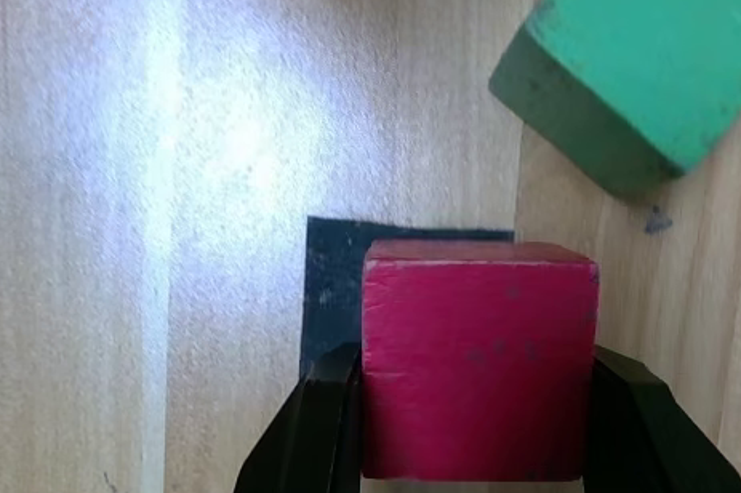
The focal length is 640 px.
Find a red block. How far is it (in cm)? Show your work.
Location: (479, 359)
Opposite edges: (362, 360), (592, 360)
Size in the image = 592 - 362 = 230 px
Real size ≈ 4.0 cm
Depth = focal length * real size / size in the image = 640 * 4.0 / 230 = 11.1 cm
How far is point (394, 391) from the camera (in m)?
0.11
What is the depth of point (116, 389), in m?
0.15
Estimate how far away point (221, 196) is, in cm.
15.0
